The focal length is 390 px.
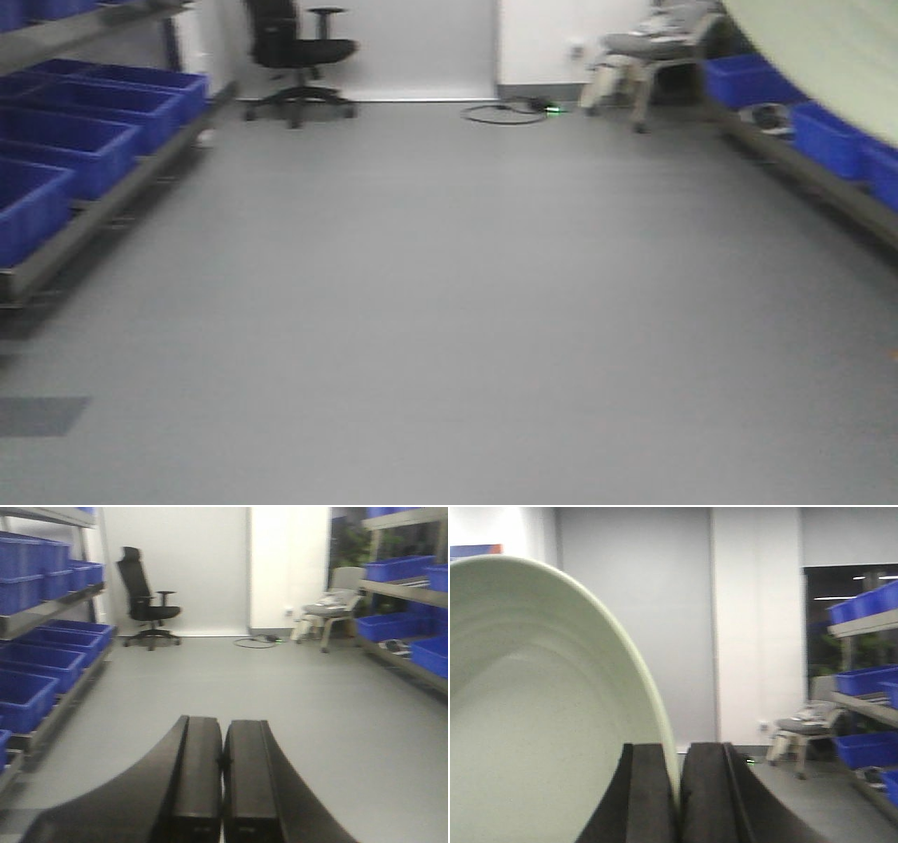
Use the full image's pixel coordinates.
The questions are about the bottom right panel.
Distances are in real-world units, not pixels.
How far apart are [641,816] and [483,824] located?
12.8cm

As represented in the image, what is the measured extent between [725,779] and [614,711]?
74 millimetres

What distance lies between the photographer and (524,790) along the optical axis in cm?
17.4

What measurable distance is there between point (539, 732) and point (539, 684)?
0.069 ft

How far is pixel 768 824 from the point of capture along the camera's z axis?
0.249 feet

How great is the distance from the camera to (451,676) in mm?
187

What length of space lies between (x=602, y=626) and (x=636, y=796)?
7.0cm

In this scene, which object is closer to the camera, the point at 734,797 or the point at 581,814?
the point at 734,797

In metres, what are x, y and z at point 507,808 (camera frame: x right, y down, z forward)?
(-0.072, 0.058, 0.175)

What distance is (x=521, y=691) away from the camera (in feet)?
0.590

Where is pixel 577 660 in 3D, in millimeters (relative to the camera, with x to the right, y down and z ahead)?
(-40, -6, 166)

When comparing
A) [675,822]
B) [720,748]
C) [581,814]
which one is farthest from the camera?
[581,814]

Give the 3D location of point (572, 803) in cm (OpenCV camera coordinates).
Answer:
(-4.2, 5.3, 16.6)

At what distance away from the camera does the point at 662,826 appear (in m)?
0.078

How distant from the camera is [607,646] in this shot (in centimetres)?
14.5

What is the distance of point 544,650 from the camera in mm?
173

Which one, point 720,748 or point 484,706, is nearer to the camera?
point 720,748

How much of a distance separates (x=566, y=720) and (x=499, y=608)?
2.22 inches

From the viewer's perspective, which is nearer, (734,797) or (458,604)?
(734,797)

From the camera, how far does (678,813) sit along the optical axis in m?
0.087

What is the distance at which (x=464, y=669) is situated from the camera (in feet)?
0.609

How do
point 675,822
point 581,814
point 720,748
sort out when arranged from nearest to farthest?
1. point 675,822
2. point 720,748
3. point 581,814

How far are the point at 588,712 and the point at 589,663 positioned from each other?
0.070 ft
